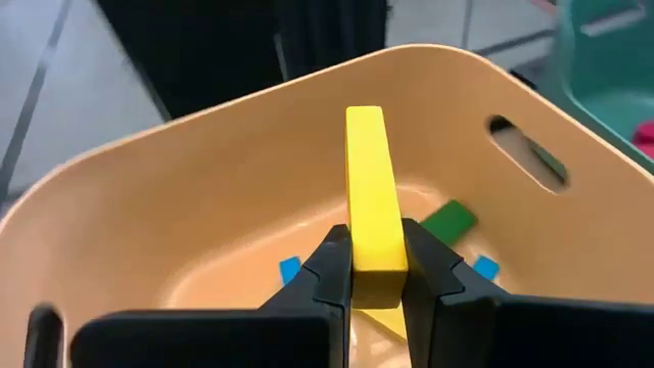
Camera-wise, the green block at (450, 219) or the long yellow bar at (368, 175), which is closer? Answer in JSON.
=> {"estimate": "long yellow bar"}
Looking at the long yellow bar at (368, 175), how wide is it? Report lengths in meters. Answer in JSON.
=> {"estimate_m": 0.015}
Give me the direct distance from the long yellow bar at (368, 175) to the green block at (450, 219). Report lengths in meters. Answer in JSON.
=> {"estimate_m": 0.158}
